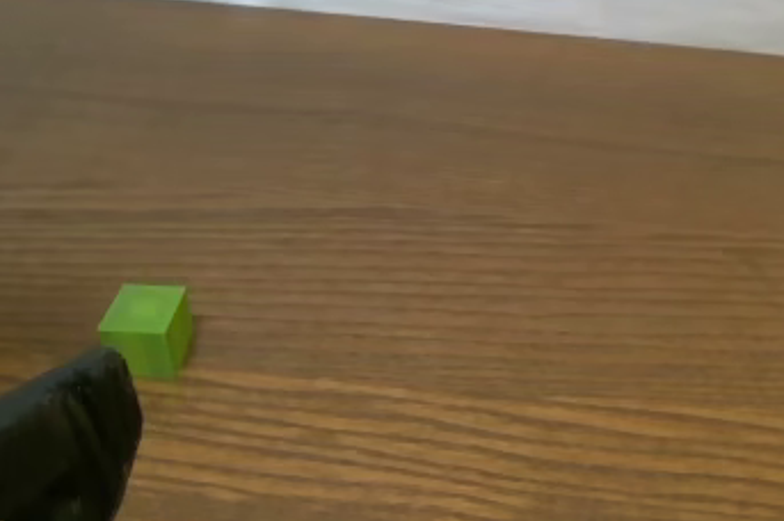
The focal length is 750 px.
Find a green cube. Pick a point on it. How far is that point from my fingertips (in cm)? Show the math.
Where the fingertips would meet: at (501, 395), depth ≈ 9.9 cm
Green cube: at (147, 327), depth ≈ 29.8 cm
Ahead = object depth - fingertip depth = 29.8 - 9.9 = 19.9 cm
Right of the fingertips ≈ -14.1 cm
Down from the fingertips ≈ 3.4 cm
Total distance = √(ahead² + right² + down²) = √(19.9² + (-14.1)² + 3.4²) = 24.6 cm
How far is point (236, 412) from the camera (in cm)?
29.5
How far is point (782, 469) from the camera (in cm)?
29.4
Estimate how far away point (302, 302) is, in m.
0.350
